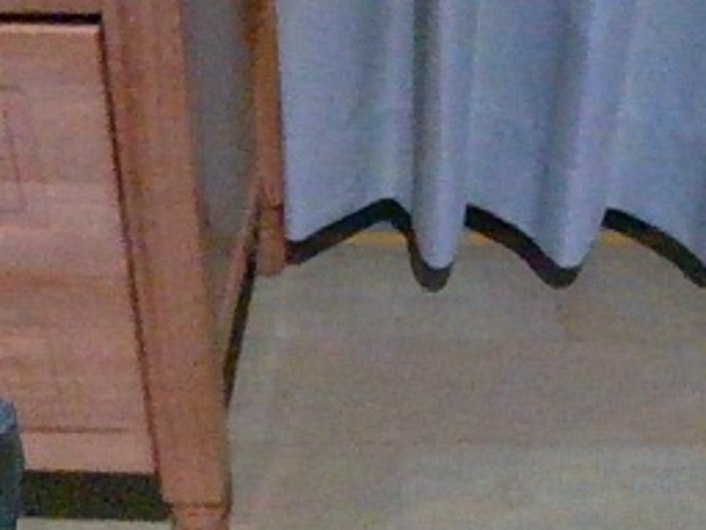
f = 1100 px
how far away is the spot at (668, 271) from the camera in this shot
Measure in millimeters. Digits only.
1032
Range to the spot at (624, 53), in millimeters? Digits only.
862
The spot at (566, 97) — depth, in millimeters? Digits only.
903
